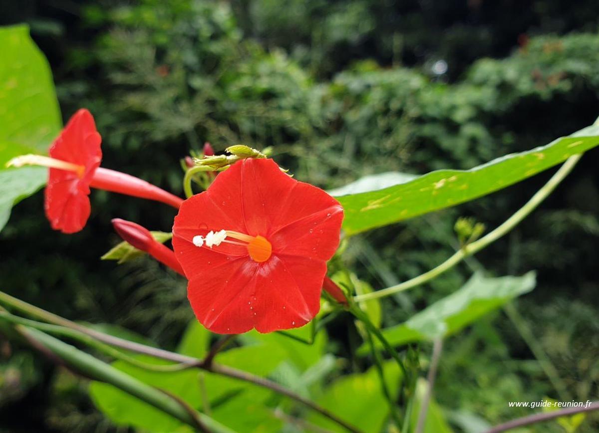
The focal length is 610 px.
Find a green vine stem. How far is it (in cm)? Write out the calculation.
Position in the image: (484, 238)
Edges: (357, 301), (581, 155)
Apparent size = sqrt((581 - 357)^2 + (301 - 155)^2) = 267 px
True size: about 3.9 cm
Distance = focal length * true size / apparent size = 610 * 3.9 / 267 = 8.9 cm
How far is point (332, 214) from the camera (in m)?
0.060
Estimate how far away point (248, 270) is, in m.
0.064
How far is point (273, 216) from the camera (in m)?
0.064
